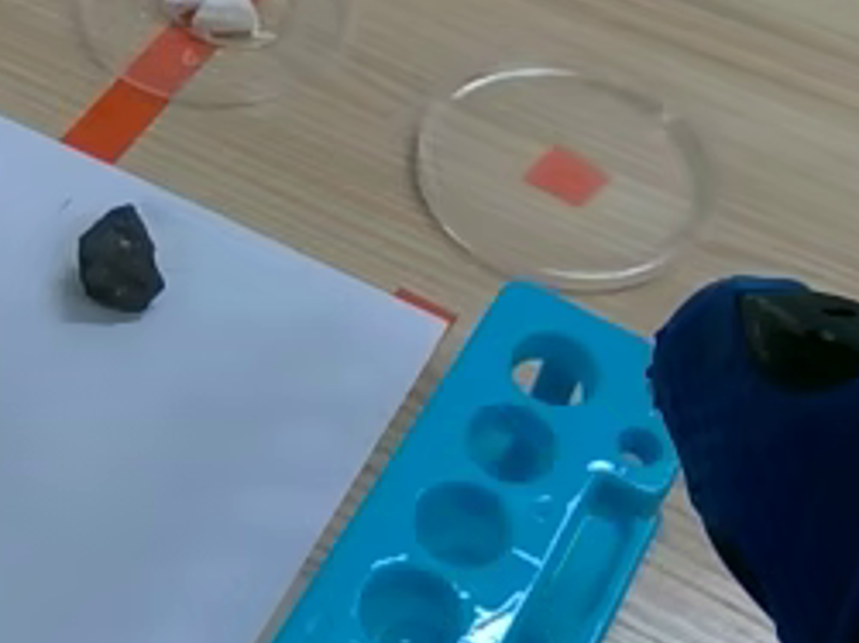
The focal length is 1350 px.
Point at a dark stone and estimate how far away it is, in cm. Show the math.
Location: (121, 276)
Opposite edges: (121, 208), (121, 311)
Apparent size = 311 - 208 = 103 px
Actual size ≈ 2.9 cm
Distance from the camera = focal length · actual size / apparent size = 1350 · 2.9 / 103 = 38.0 cm
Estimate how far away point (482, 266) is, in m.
0.399
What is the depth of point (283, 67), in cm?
44.8
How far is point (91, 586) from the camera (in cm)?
33.1
